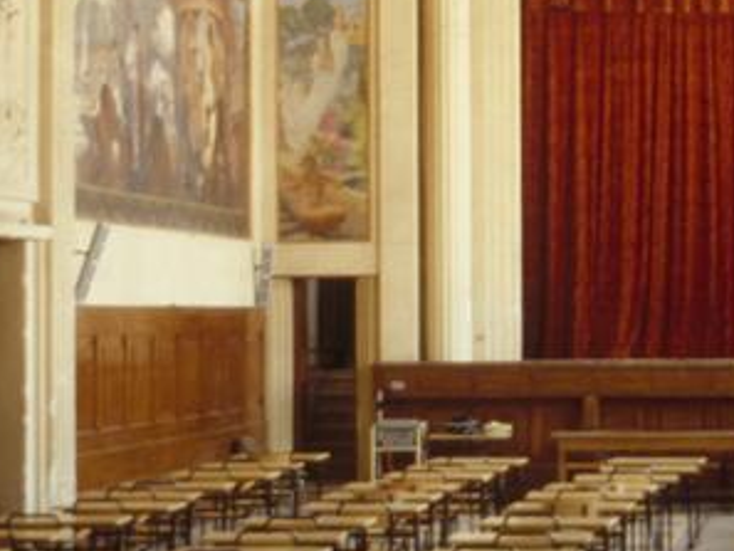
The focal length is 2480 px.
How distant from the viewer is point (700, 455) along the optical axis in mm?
29680

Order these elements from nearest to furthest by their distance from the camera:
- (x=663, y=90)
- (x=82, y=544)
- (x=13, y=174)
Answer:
(x=82, y=544), (x=13, y=174), (x=663, y=90)

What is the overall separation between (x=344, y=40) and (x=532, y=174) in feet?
13.8

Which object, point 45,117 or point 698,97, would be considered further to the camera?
point 698,97

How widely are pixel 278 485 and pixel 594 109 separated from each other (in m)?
10.4

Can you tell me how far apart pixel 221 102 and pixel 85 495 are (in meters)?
8.71

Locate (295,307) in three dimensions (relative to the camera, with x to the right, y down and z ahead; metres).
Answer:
(-0.96, 0.43, 33.57)

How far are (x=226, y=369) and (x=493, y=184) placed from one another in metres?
5.23

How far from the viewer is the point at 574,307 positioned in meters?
35.0

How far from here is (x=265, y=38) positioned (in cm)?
3223

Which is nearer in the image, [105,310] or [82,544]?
[82,544]

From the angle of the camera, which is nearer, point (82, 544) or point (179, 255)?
point (82, 544)

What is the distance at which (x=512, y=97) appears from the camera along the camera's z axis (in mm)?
33311

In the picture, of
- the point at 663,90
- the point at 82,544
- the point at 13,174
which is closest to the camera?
the point at 82,544

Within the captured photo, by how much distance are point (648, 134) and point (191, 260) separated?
28.1 feet

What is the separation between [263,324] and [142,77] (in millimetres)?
5771

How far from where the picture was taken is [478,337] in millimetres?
33039

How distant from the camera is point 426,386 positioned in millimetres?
30507

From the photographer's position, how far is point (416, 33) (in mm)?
32440

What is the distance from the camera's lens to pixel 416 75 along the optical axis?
32405 mm

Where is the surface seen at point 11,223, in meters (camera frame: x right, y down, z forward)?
(-3.19, -0.47, 22.59)

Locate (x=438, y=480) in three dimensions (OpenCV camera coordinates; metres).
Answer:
(0.63, 1.79, 21.70)

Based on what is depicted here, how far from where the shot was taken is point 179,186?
28396 mm
